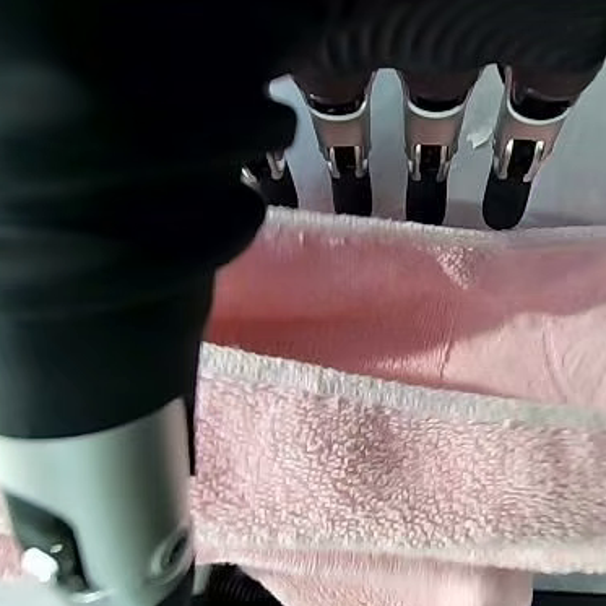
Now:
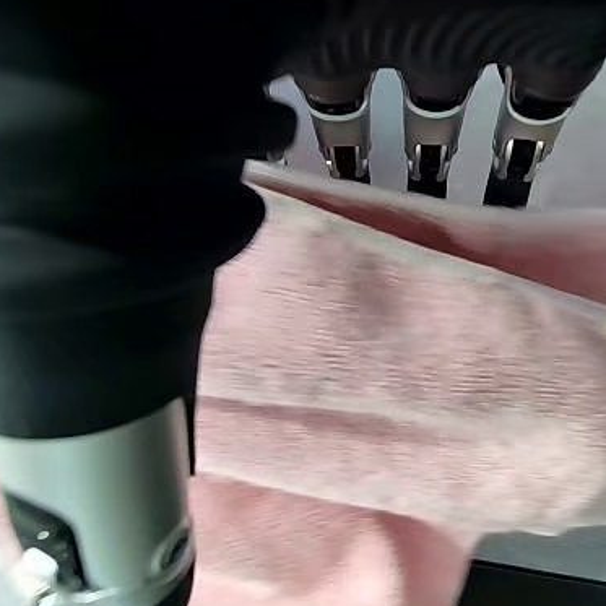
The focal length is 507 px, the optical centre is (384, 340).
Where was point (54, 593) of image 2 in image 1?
on the gripper
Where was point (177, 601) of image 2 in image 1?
on the gripper
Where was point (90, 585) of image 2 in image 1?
on the gripper
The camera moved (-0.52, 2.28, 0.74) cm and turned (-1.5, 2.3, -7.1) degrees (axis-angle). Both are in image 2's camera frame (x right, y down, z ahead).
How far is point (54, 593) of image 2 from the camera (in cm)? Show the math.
In image 1: it moves with the camera, so can't triangulate
Estimated depth ≈ 7.8 cm
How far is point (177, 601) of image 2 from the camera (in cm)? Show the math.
In image 1: it moves with the camera, so can't triangulate
Estimated depth ≈ 9.9 cm
